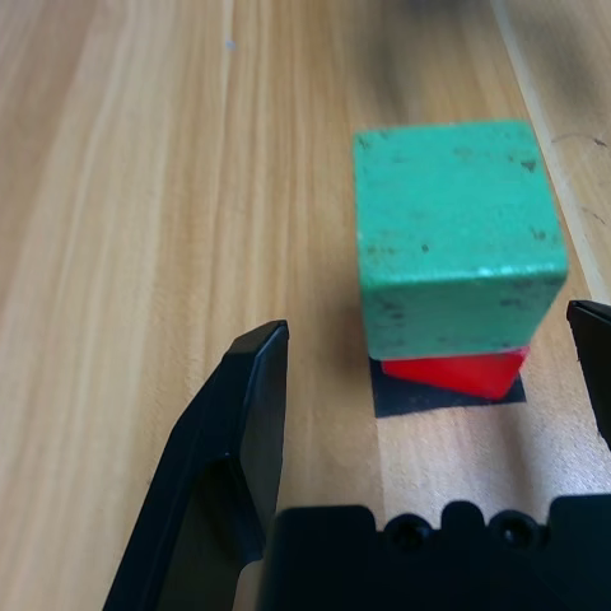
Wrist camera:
the green block near 457,234 range from camera - 10 cm
width (the green block near 457,234) - 4 cm
the red block near 456,372 to the green block near 457,234 dist - 6 cm
